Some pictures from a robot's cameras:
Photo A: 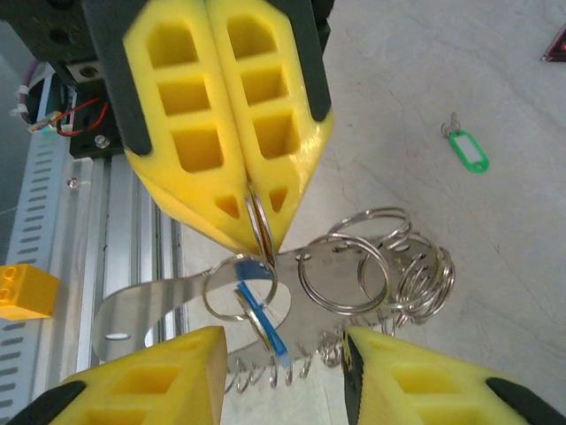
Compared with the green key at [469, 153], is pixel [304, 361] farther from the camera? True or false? False
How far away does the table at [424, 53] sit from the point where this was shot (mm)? Looks like 390 millimeters.
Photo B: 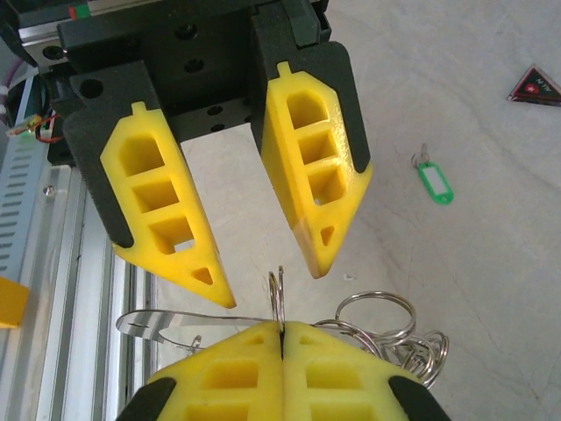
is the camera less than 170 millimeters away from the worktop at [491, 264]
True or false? False
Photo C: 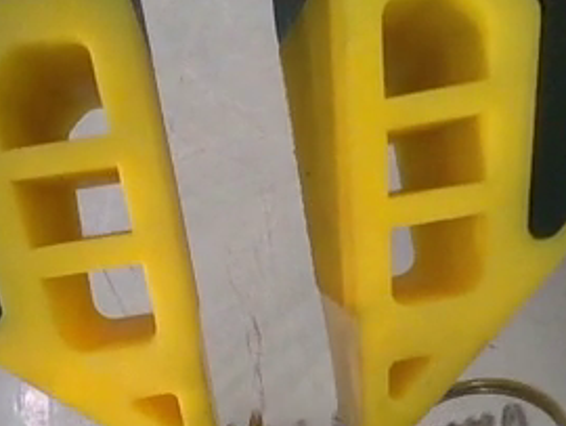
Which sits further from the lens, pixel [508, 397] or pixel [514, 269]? My answer is pixel [508, 397].
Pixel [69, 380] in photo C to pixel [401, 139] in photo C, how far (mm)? Just about 47 millimeters.
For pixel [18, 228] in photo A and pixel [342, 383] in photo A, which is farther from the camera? Looks like pixel [18, 228] in photo A.
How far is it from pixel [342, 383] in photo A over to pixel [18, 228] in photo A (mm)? 310 millimeters
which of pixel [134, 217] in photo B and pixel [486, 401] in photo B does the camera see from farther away Pixel [486, 401] in photo B, by depth.
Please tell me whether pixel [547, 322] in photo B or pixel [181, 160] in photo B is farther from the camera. Pixel [547, 322] in photo B, it's more distant.
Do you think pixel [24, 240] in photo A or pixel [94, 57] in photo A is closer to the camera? Pixel [94, 57] in photo A, I think.
